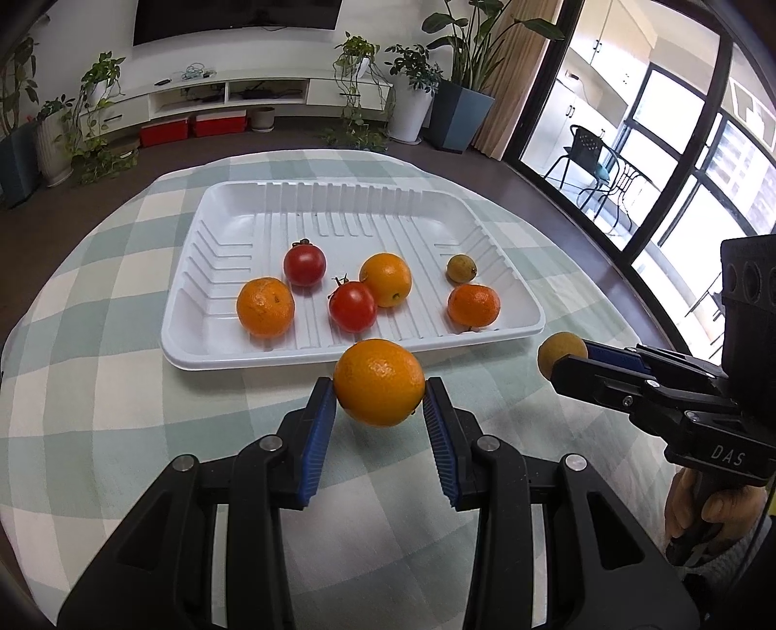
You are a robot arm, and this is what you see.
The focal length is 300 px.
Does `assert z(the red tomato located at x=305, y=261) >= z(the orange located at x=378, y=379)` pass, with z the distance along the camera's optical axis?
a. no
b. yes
b. yes
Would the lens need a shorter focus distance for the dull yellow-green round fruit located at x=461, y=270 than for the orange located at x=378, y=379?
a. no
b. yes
a. no
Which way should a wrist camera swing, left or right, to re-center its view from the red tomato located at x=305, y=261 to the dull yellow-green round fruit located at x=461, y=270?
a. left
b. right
b. right
